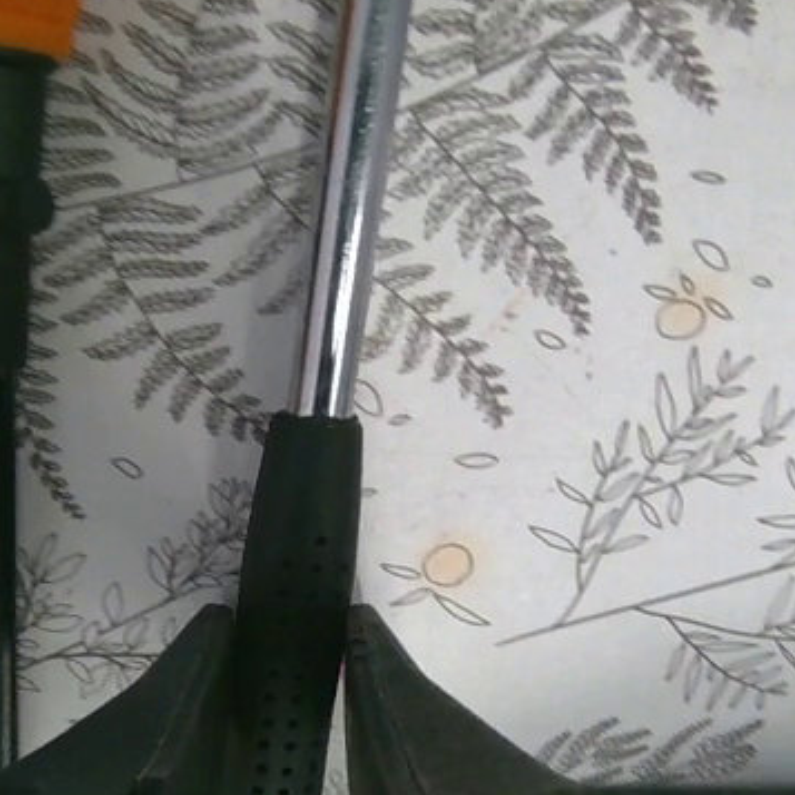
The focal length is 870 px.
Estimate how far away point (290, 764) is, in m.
0.14
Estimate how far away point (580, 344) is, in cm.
14.1
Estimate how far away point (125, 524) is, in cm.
14.3
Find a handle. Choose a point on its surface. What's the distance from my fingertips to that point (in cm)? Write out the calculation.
Where the fingertips would meet: pixel (284, 620), depth ≈ 14.9 cm
Handle: pixel (297, 566), depth ≈ 13.5 cm
Forward = object depth − fingertip depth = 13.5 − 14.9 = -1.4 cm
Right of the fingertips ≈ 0.2 cm
Down from the fingertips ≈ -1.0 cm
Total distance = √(forward² + right² + down²) = √((-1.4)² + 0.2² + (-1.0)²) = 1.7 cm
